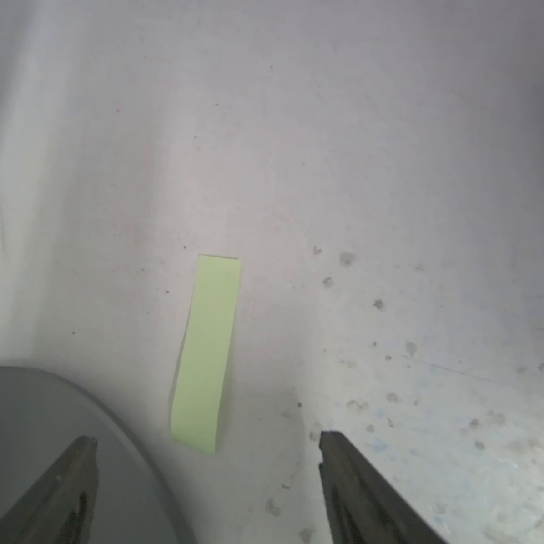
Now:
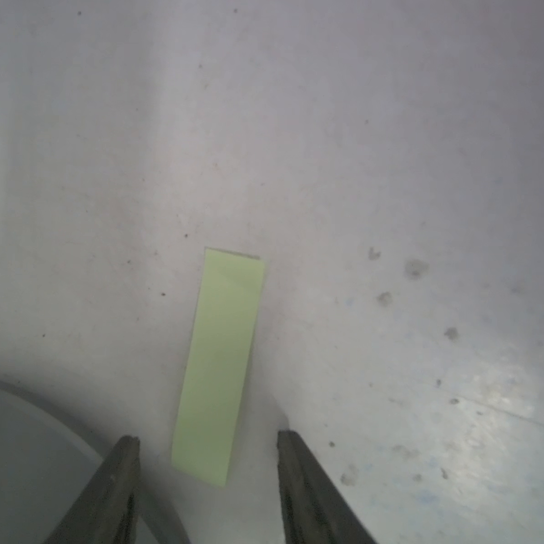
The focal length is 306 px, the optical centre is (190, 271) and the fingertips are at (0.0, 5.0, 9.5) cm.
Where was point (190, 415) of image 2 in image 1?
[185, 390]
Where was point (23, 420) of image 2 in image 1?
[53, 394]
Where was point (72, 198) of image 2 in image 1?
[103, 226]
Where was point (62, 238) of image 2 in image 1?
[94, 255]
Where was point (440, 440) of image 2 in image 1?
[383, 392]
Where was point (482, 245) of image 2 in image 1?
[389, 239]
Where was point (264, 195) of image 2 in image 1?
[239, 215]
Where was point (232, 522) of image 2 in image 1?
[222, 489]
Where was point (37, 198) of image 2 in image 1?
[78, 228]
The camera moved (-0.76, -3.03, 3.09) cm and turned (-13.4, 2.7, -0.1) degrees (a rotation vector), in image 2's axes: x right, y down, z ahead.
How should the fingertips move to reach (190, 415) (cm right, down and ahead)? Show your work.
In image 1: (185, 390)
Lens distortion: small
Without the rotation = (185, 390) rotated by (13.4, -2.7, 0.1) degrees = (171, 313)
Disparity in y = 313 - 415 = -102 px
Pixels from centre = 313 - 271 = 42 px
Depth = (focal length × move down - pixels from centre × move ahead) / disparity = (306 × (-3.03) - 42 × 3.09) / (-102) = (-927.18 - 129.78) / (-102) = -1056.96 / (-102) = 10.4 cm
Right of the camera ≈ 0.0 cm
Down from the camera ≈ 4.6 cm
Offset = (right, down, depth) - fingertips = (0.0, 4.6, 10.4) - (0.0, 5.0, 9.5) = (0.0, -0.4, 0.9) cm
If I closed now, would that point be between the fingertips? maybe
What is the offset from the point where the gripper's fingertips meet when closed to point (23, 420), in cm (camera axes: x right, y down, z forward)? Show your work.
In image 1: (53, 394)
Lens distortion: small
Without the rotation = (53, 394) rotated by (13.4, -2.7, 0.1) degrees = (44, 318)
Disparity in y = 318 - 420 = -102 px
Pixels from centre = 318 - 271 = 47 px
Depth = (focal length × move down - pixels from centre × move ahead) / disparity = (306 × (-3.03) - 47 × 3.09) / (-102) = (-927.18 - 145.23) / (-102) = -1072.41 / (-102) = 10.5 cm
Right of the camera ≈ -5.8 cm
Down from the camera ≈ 4.8 cm
Offset = (right, down, depth) - fingertips = (-5.8, 4.8, 10.5) - (0.0, 5.0, 9.5) = (-5.8, -0.2, 1.0) cm
If I closed now, would that point be between the fingertips? no
